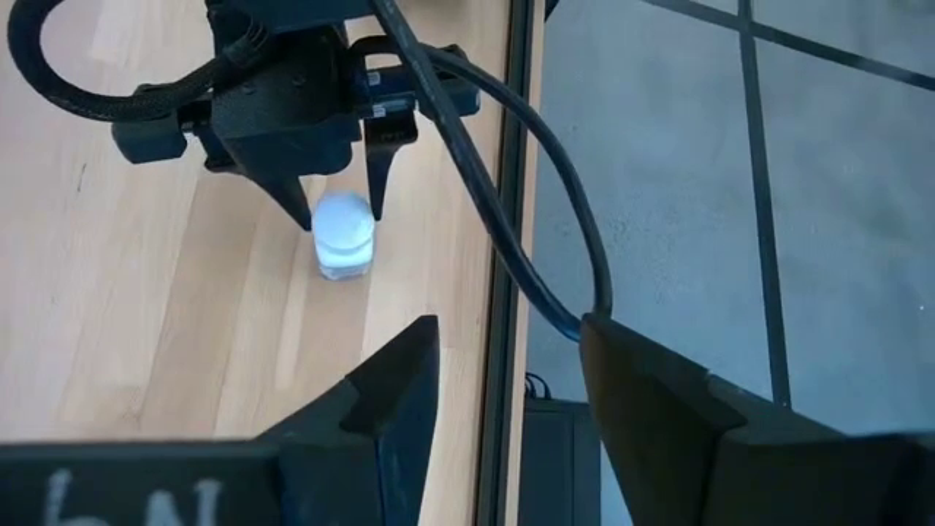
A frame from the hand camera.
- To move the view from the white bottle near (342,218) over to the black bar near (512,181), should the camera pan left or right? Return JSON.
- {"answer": "right"}
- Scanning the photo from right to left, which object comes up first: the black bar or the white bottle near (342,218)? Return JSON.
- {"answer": "the black bar"}
